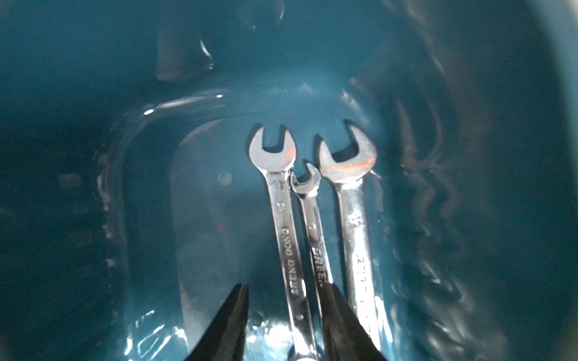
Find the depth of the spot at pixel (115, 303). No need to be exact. 10 cm.
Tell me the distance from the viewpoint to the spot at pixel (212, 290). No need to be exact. 10 cm.
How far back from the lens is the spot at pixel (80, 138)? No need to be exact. 9 cm.
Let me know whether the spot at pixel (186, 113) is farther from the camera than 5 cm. Yes.
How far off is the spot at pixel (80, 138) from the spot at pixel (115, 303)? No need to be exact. 8 cm.
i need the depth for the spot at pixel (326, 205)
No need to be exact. 10 cm.
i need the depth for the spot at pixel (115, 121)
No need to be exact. 9 cm.
